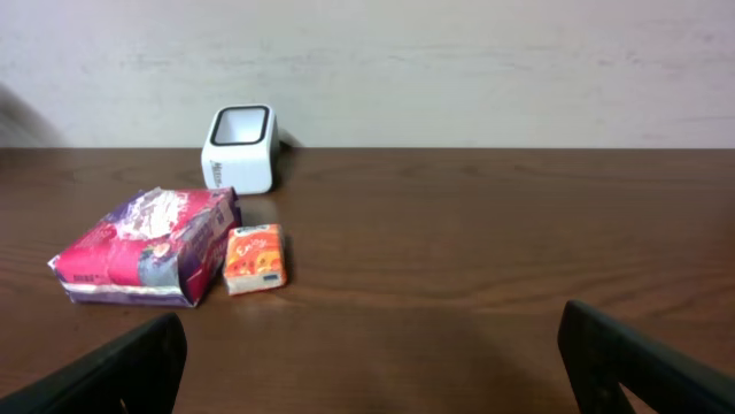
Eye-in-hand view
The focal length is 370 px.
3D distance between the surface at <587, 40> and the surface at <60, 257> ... 25.6 inches
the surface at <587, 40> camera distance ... 19.8 inches
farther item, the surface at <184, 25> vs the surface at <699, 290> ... the surface at <184, 25>
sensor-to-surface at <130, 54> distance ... 22.2 inches
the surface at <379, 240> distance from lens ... 15.7 inches
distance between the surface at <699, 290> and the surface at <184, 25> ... 26.8 inches
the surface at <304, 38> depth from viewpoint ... 20.9 inches
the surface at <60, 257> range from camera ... 12.2 inches
